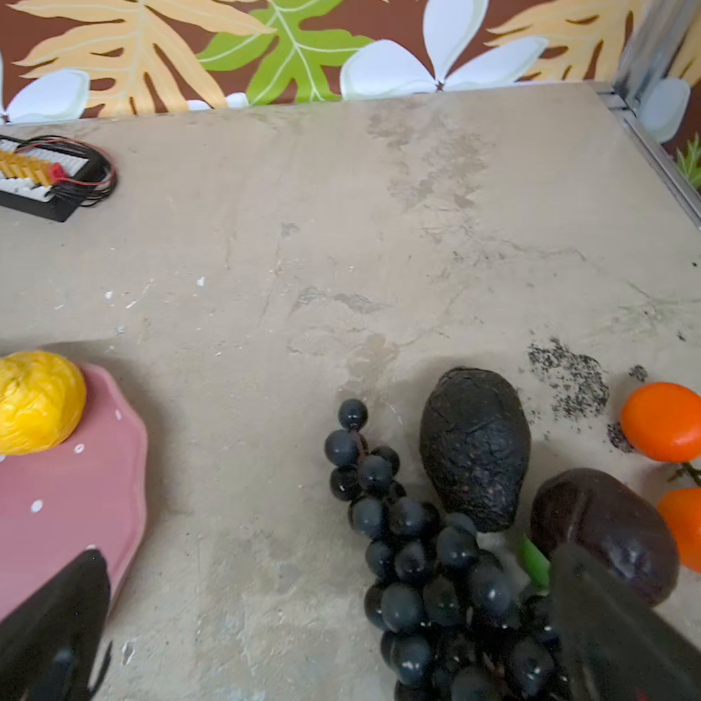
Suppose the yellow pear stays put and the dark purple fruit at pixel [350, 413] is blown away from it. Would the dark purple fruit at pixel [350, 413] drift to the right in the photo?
Yes.
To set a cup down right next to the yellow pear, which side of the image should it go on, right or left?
Left.
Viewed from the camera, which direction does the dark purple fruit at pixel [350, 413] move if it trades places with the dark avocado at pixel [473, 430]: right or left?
Right.
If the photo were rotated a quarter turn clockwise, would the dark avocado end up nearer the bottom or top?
Bottom.
